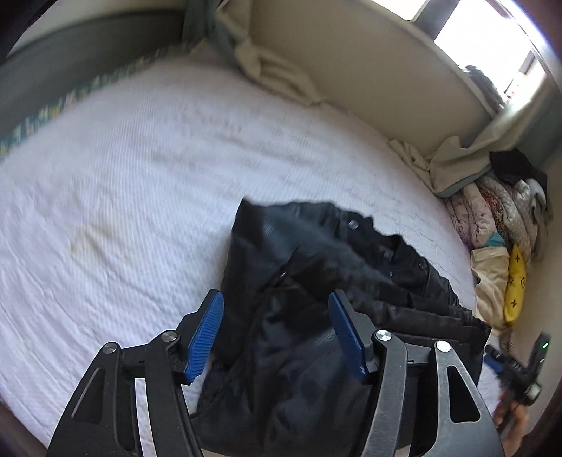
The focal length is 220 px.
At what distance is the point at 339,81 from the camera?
0.683 m

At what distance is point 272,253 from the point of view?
0.211 meters

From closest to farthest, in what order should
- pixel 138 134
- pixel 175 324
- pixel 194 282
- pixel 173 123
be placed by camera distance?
pixel 175 324 < pixel 194 282 < pixel 138 134 < pixel 173 123

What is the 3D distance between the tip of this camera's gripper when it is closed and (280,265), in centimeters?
7.9

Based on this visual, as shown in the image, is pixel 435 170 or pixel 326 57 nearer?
pixel 326 57

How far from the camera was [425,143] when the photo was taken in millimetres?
741

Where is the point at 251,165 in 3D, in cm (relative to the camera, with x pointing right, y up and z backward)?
(-4.1, 13.0, -36.4)

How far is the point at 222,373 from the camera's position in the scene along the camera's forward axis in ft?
0.558

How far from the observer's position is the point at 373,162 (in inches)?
22.95

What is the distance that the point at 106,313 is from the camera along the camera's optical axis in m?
0.160

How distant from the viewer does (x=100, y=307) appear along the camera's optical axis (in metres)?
0.159

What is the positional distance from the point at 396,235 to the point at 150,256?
1.402ft

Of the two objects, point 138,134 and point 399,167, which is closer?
point 138,134

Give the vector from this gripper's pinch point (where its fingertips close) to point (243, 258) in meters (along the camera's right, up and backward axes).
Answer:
(-0.030, 0.015, -0.077)

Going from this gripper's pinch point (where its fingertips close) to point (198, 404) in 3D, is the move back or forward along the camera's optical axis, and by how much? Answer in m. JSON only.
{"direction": "forward", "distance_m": 0.022}

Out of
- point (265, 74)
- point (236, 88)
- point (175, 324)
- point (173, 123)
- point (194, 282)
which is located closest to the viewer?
point (175, 324)

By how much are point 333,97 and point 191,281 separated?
2.947 feet

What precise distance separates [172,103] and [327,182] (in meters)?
0.401

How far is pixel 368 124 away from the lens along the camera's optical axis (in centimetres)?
79.0

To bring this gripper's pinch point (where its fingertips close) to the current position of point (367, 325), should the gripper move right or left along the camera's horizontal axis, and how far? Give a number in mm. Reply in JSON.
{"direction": "right", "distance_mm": 39}

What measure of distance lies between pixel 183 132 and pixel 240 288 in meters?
0.323

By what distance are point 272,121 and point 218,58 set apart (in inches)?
18.99

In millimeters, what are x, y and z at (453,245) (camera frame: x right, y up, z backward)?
(605, -23, -543)

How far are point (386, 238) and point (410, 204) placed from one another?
26.6 centimetres

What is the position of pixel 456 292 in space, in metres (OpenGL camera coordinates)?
(0.488, -0.144, -0.412)

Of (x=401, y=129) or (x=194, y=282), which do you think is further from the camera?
(x=401, y=129)

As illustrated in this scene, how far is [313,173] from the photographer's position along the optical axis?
42.0cm
